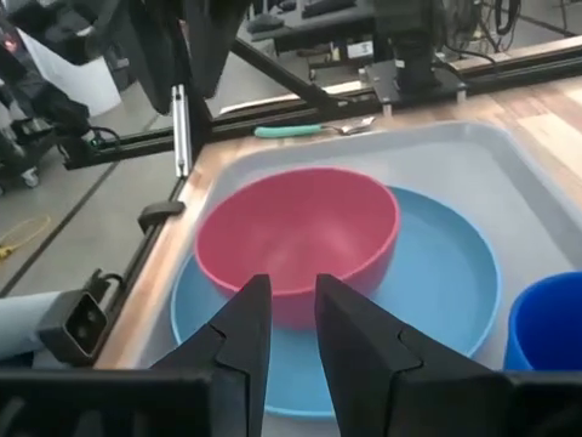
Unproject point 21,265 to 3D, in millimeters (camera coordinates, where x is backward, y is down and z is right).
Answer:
(-2076, 264, -1525)

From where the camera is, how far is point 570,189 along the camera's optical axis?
0.399 m

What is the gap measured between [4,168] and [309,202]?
11.576 ft

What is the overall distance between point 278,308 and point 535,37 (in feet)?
12.056

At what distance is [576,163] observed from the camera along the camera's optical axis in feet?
1.425

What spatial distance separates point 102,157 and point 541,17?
3.948m

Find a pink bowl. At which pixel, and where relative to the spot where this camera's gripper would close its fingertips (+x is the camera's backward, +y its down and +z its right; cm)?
[297,237], offset (-22.8, -0.3, 0.5)

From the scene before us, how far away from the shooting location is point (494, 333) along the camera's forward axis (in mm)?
278

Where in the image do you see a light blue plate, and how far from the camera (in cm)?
(448, 302), 29.4 cm

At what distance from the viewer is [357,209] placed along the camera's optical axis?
31.4cm

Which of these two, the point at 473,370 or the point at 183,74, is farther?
the point at 183,74

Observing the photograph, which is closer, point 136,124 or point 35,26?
point 35,26

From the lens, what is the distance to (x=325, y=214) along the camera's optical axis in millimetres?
333

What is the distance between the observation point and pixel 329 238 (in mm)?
328

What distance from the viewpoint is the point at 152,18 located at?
8.52 inches

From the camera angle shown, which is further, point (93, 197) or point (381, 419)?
point (93, 197)

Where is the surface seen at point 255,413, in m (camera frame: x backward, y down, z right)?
(-0.069, 0.035, -0.006)

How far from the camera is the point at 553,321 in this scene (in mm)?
204

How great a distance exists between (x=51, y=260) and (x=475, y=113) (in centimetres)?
221.6
